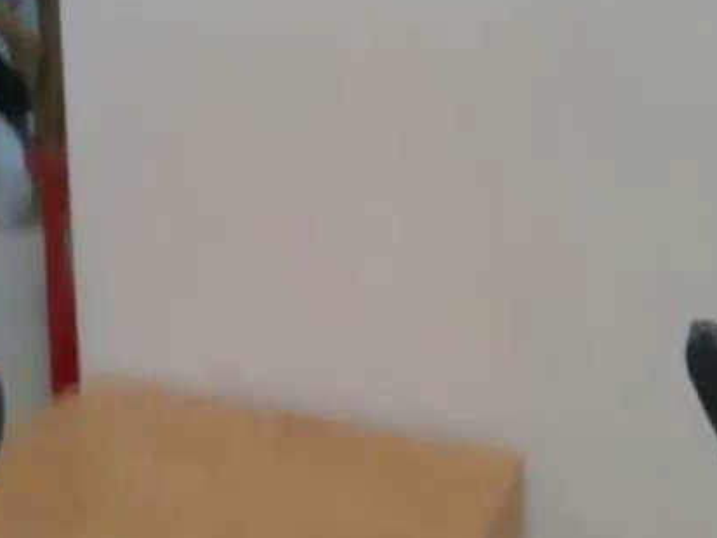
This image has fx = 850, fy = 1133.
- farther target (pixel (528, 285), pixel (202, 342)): pixel (202, 342)
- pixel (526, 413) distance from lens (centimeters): 64.0
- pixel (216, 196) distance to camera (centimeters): 71.0
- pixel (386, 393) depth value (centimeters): 67.7
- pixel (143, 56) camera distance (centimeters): 71.7
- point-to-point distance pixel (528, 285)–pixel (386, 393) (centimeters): 13.1
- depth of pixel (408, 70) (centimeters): 63.3
